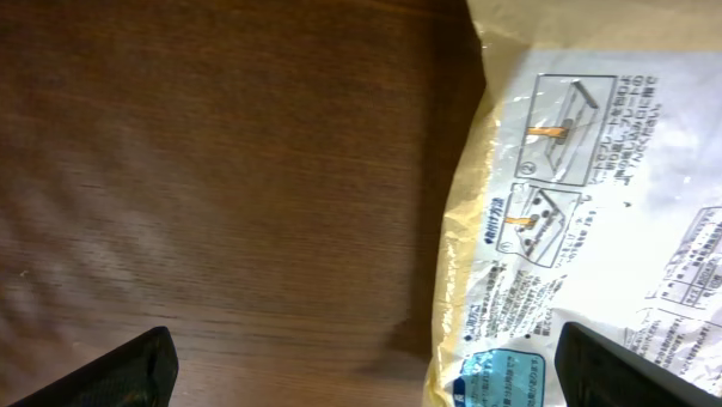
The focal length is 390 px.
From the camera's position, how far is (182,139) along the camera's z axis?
153 mm

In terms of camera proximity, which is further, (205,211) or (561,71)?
(205,211)

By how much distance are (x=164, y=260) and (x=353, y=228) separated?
0.089 meters

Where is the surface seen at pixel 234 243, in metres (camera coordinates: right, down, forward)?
(-0.056, 0.018, 0.172)

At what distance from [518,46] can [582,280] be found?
0.286 feet

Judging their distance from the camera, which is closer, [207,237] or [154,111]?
[154,111]

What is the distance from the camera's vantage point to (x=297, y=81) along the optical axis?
141 millimetres

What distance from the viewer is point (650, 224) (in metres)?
0.128

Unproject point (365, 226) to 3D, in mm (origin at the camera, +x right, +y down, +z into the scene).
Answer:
(2, 10, 165)

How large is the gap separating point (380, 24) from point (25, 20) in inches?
4.84

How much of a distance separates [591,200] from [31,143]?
211 millimetres

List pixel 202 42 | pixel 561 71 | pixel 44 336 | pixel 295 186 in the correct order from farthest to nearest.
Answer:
pixel 44 336 → pixel 295 186 → pixel 202 42 → pixel 561 71

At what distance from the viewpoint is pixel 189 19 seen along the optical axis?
134 millimetres

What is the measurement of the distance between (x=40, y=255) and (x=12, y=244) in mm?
12

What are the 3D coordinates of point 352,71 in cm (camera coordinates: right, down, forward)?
(-0.3, -4.7, 13.8)

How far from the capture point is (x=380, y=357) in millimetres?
197

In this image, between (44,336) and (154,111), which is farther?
(44,336)

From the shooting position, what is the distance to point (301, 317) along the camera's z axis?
0.189 metres

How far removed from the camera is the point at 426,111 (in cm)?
14.3

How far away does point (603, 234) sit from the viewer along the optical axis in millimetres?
131

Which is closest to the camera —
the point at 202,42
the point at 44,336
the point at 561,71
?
the point at 561,71

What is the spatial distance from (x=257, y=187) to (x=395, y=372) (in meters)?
0.120

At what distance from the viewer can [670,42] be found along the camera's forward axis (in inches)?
4.22
